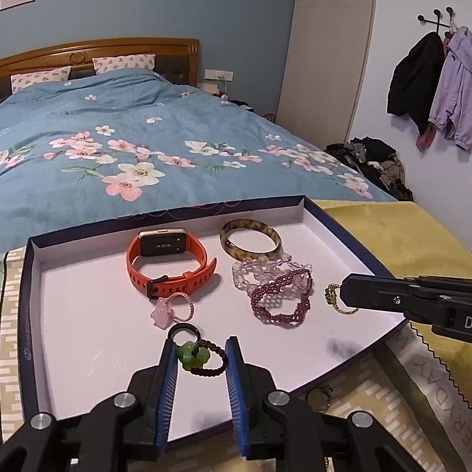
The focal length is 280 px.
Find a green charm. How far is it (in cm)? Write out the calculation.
Position in the image: (191, 360)
Opposite edges: (186, 342), (201, 368)
Size in the image = sqrt((201 - 186)**2 + (368 - 342)**2) = 30 px
Physical size ~ 1.4 cm
Depth = focal length * physical size / size in the image = 280 * 1.4 / 30 = 13.1 cm
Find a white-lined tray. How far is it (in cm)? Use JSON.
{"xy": [87, 331], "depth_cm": 18.6}
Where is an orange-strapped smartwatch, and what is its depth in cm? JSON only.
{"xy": [163, 242], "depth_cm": 23.9}
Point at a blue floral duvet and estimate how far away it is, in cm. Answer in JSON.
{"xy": [32, 174], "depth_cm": 44.6}
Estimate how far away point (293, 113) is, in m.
2.100
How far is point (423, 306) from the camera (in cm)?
11.1
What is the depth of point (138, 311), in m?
0.203
